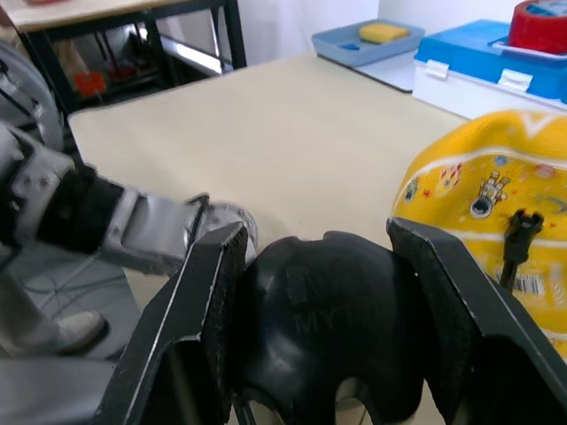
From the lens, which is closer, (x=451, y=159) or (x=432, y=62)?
(x=451, y=159)

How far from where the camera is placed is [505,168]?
0.253 m

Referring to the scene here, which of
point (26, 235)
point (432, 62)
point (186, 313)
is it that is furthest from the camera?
point (432, 62)

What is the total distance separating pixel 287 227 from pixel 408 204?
0.163m

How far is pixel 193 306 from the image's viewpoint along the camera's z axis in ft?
0.203

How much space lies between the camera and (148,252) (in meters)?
0.265

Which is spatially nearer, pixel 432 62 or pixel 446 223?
pixel 446 223

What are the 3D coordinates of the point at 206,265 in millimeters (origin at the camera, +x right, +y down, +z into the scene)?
(-16, 12, 71)

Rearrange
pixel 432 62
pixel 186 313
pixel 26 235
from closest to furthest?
pixel 186 313 < pixel 26 235 < pixel 432 62

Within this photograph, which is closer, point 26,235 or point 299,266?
point 299,266

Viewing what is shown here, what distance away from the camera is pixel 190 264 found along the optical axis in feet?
0.236

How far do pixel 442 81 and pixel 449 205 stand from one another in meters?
0.391

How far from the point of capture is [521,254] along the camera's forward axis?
0.231 metres

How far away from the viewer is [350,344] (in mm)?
66

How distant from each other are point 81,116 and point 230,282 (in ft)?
2.453

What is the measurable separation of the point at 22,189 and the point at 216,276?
0.734 feet

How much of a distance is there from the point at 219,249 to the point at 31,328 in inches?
43.93

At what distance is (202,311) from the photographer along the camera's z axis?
6.1cm

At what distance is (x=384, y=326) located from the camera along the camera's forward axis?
0.225 feet

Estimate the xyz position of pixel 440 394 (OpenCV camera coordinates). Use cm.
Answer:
(3.1, 3.6, 6.7)

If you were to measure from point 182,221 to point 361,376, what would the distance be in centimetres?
23.3

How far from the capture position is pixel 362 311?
0.228 feet

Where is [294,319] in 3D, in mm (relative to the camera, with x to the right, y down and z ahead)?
(2, 22, 68)
